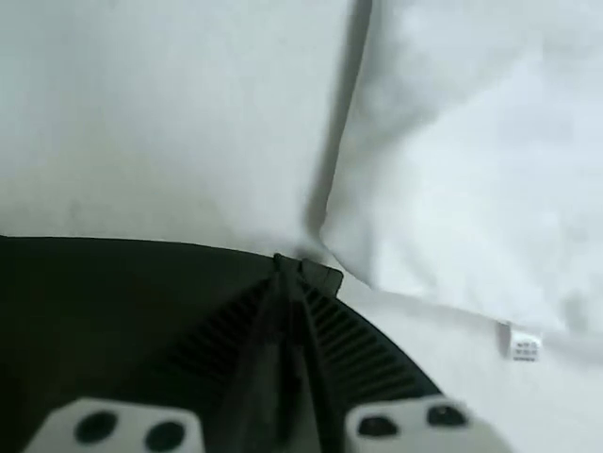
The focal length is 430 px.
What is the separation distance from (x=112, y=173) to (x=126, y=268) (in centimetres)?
4.5

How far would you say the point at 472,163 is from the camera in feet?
0.574

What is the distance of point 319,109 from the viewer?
0.622ft

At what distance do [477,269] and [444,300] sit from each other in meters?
0.020

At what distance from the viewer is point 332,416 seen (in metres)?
0.080

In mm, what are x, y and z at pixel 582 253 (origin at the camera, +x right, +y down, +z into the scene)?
(123, 14, 185)

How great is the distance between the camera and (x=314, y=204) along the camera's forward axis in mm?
189

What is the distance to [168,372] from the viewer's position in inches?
3.45

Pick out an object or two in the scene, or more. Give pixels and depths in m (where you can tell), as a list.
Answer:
- dark shirt (114, 302)
- white shirt (471, 170): 0.175 m

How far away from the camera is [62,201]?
7.41 inches

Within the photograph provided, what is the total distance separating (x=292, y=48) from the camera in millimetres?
190

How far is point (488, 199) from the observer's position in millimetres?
180

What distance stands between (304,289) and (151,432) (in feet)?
0.197

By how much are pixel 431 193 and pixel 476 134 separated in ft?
0.100

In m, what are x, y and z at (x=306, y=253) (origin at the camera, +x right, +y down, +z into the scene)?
(0.005, 0.014, 0.188)
